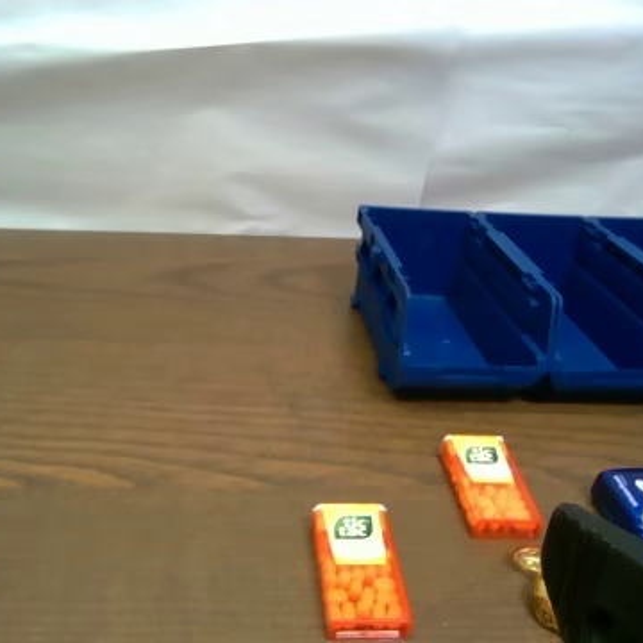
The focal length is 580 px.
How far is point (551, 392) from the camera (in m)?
0.396
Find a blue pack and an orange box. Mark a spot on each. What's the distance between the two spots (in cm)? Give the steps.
Blue pack: at (640, 499), depth ≈ 30.3 cm
Orange box: at (361, 579), depth ≈ 26.8 cm
Difference in the image plane ≈ 15.6 cm
Depth difference = 30.3 - 26.8 = 3.5 cm
Total distance = √(difference in the image plane² + depth difference²) = √(15.6² + 3.5²) = 16.0 cm
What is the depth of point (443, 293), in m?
0.515
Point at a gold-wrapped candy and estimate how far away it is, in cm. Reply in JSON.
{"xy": [527, 556], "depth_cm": 29.1}
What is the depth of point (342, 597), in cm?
26.0
